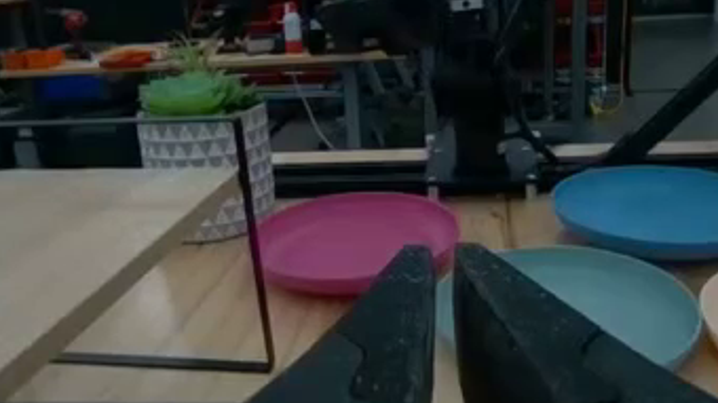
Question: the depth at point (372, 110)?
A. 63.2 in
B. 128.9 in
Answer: B. 128.9 in

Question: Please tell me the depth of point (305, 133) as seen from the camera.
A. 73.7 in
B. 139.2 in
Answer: B. 139.2 in

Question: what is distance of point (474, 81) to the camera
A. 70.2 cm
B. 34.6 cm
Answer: A. 70.2 cm

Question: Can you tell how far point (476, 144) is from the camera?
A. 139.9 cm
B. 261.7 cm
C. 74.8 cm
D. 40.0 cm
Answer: C. 74.8 cm

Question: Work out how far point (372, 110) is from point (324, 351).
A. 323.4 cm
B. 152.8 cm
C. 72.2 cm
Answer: A. 323.4 cm

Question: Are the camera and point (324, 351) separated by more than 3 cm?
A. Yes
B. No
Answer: A. Yes

